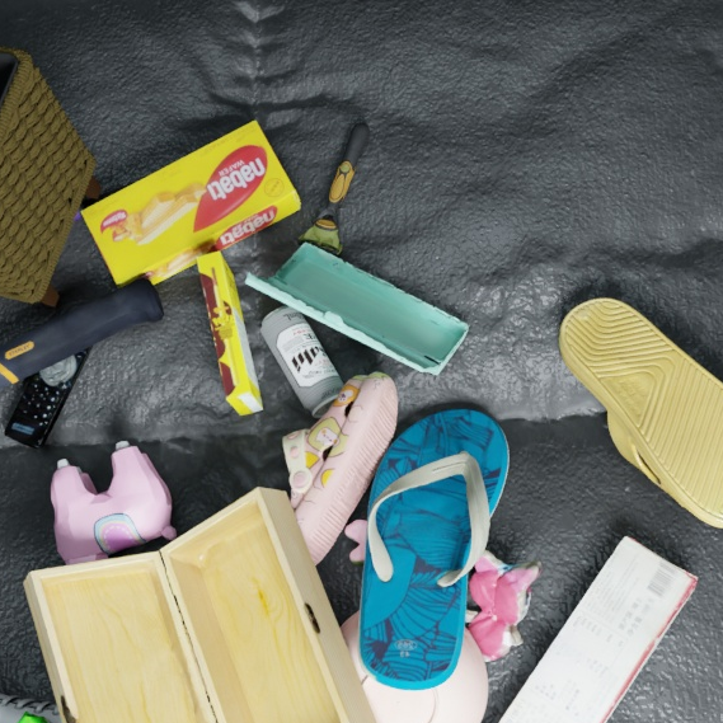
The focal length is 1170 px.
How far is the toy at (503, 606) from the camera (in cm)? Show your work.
Endpoints: (513, 565), (488, 662)
Real span ≈ 8.9 cm
Span in pixels = √((513 - 488)² + (662 - 565)²) = 100 px
Depth = focal length × real span / span in pixels = 1170 × 8.9 / 100 = 104.1 cm
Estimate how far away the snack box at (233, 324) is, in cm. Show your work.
Endpoints: (211, 253), (247, 414)
Real span ≈ 15.9 cm
Span in pixels = √((247 - 211)² + (414 - 253)²) = 165 px
Depth = focal length × real span / span in pixels = 1170 × 15.9 / 165 = 112.7 cm
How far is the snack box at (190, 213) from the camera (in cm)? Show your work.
Endpoints: (101, 256), (281, 163)
Real span ≈ 20.2 cm
Span in pixels = √((281 - 101)² + (256 - 163)²) = 203 px
Depth = focal length × real span / span in pixels = 1170 × 20.2 / 203 = 116.4 cm
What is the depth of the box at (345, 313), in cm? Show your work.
Endpoints: (249, 273), (443, 370)
Real span ≈ 20.2 cm
Span in pixels = √((443 - 249)² + (370 - 273)²) = 217 px
Depth = focal length × real span / span in pixels = 1170 × 20.2 / 217 = 108.9 cm
